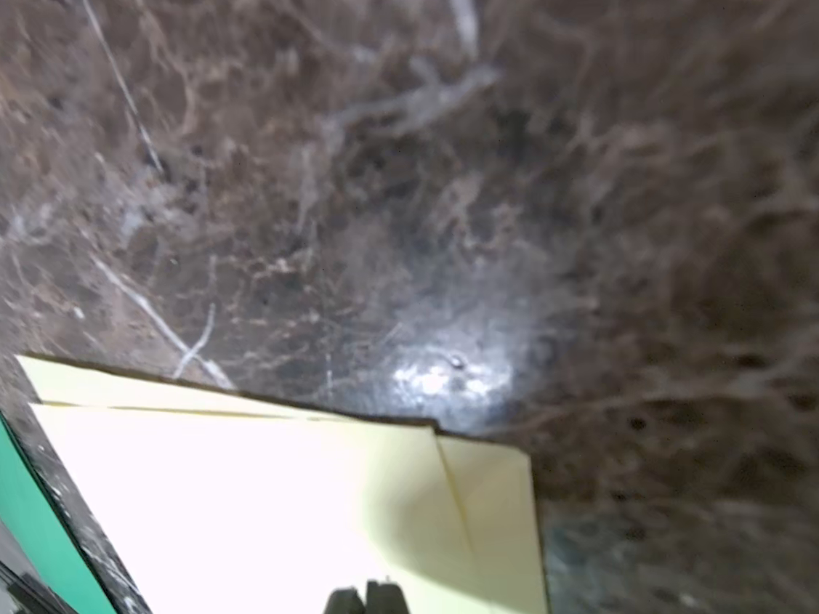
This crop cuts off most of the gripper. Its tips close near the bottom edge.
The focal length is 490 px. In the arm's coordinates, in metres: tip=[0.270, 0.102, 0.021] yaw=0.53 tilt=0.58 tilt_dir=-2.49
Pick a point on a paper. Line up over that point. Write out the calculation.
Paper: at (491, 477)
Going straight down, the gripper lands at: (399, 563)
Offset right in the picture ≈ 0.016 m
Offset up in the picture ≈ 0.033 m
Picture right, in the arm's axes = (cos(yaw), sin(yaw)) = (cos(0.53), sin(0.53)) = (0.863, 0.506)
Picture up, in the arm's axes = (-sin(yaw), cos(yaw)) = (-0.506, 0.863)
Move = offset right · picture right + offset up · picture up = 0.016 · (0.863, 0.506) + 0.033 · (-0.506, 0.863) = (-0.003, 0.037) m
New position = tip + move = (0.270, 0.102) + (-0.003, 0.037) = (0.267, 0.139) m
Distance to move = √((-0.003)² + 0.037²) = 0.037 m
Already lined up (within 0.02 m)? 0.037 ≥ 0.02, so no
